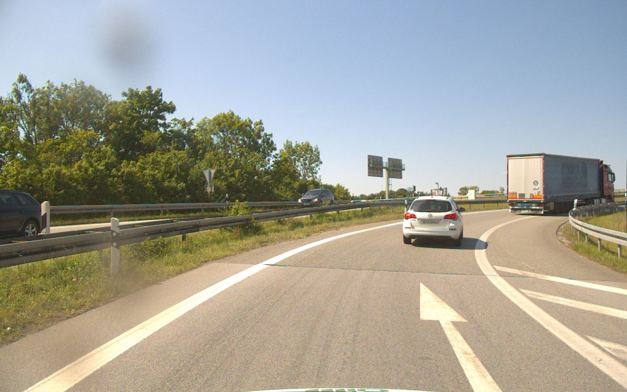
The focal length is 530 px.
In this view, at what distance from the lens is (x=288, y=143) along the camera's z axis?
61.4m

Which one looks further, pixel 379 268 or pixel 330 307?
pixel 379 268

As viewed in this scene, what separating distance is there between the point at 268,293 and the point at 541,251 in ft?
33.8

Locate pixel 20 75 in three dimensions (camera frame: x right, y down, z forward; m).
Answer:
(-17.90, -6.71, 31.61)

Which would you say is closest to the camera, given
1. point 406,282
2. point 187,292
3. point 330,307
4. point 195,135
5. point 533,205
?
point 330,307

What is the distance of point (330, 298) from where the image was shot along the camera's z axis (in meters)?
7.75

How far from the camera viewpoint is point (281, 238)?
16.8 m

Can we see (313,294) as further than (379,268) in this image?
No

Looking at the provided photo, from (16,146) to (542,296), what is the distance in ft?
89.2

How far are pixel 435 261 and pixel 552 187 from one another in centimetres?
2782

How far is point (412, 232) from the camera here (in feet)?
50.4

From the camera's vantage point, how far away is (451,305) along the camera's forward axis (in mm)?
7473

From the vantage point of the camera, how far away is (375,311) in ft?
23.0

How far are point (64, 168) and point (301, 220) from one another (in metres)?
13.1

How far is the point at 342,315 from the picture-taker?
6683 millimetres

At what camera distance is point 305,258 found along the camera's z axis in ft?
40.2

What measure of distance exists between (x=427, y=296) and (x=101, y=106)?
36.3 metres

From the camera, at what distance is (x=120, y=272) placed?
8.59 m

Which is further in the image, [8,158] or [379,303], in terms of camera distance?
[8,158]

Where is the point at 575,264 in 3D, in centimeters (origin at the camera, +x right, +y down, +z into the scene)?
(612, 162, 1255)

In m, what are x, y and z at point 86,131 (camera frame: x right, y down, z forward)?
(-16.36, -4.10, 37.11)

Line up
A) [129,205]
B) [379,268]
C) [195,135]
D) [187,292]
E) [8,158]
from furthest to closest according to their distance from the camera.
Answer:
[195,135] → [8,158] → [129,205] → [379,268] → [187,292]

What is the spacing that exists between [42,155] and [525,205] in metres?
30.1
